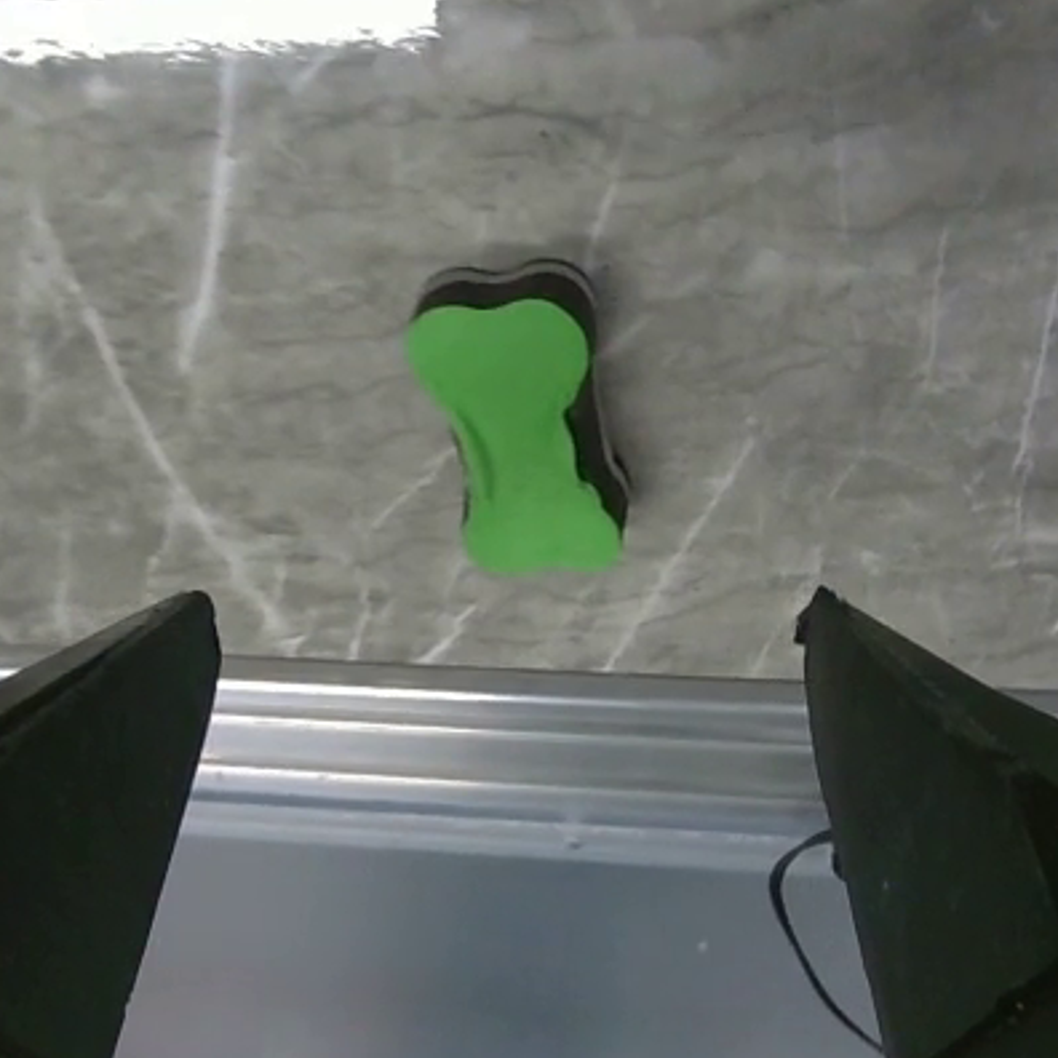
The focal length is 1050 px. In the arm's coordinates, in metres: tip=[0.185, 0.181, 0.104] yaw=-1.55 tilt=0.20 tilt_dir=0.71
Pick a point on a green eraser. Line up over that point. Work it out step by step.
Green eraser: pixel (500, 343)
Spot straight below the gripper: (567, 334)
Offset right in the image ≈ -0.013 m
Offset up in the image ≈ -0.003 m
Image right, in the arm's axes = (cos(yaw), sin(yaw)) = (cos(-1.55), sin(-1.55)) = (0.021, -1.000)
Image up, in the arm's axes = (-sin(yaw), cos(yaw)) = (1.000, 0.021)
Move = offset right × image right + offset up × image up = -0.013 × (0.021, -1.000) + (-0.003) × (1.000, 0.021) = (-0.003, 0.013) m
New position = tip + move = (0.185, 0.181) + (-0.003, 0.013) = (0.182, 0.194) m
Length of the move = √((-0.003)² + 0.013²) = 0.013 m
Lined up already (within 0.02 m)? 0.013 < 0.02, so yes
